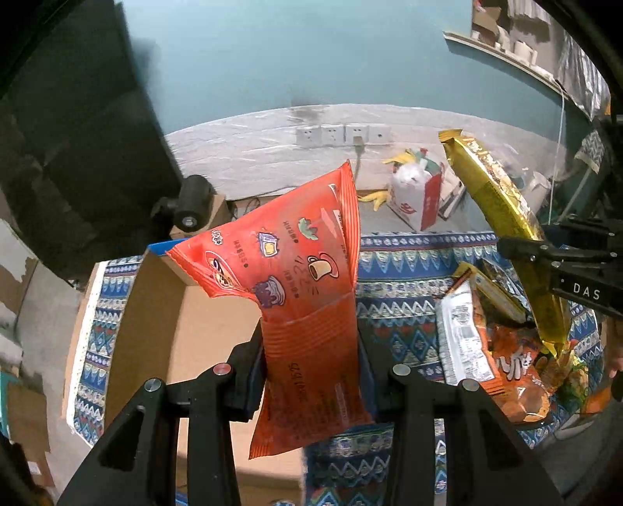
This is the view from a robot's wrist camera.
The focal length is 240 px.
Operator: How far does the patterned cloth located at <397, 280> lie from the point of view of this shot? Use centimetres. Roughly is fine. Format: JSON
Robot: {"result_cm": 34}
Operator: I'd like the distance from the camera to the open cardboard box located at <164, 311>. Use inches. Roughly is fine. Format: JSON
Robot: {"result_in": 12}
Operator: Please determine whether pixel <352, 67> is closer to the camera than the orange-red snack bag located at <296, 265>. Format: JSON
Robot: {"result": false}
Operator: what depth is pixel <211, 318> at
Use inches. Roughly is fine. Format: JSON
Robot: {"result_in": 13}
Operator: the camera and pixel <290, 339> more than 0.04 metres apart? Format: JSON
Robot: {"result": true}
